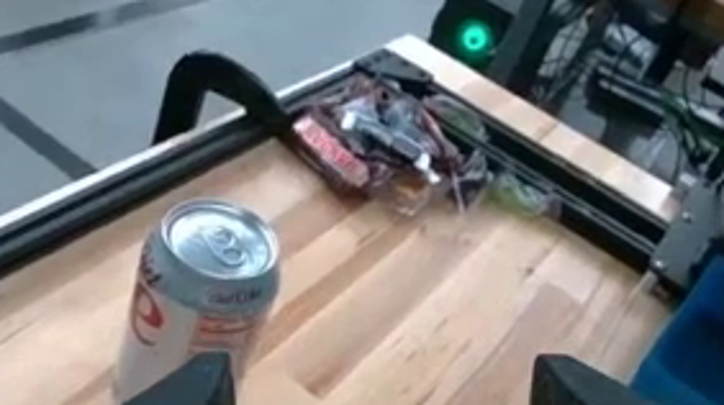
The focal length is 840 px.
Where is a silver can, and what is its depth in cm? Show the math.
Position in the image: (211, 262)
Edges: (135, 292), (266, 319)
Size in the image = sqrt((266 - 135)^2 + (319 - 292)^2) = 134 px
Real size: about 6.1 cm
Distance from the camera = focal length * real size / size in the image = 840 * 6.1 / 134 = 38.2 cm
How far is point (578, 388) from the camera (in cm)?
9.3
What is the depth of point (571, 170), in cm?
77.2
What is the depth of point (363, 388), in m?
0.51
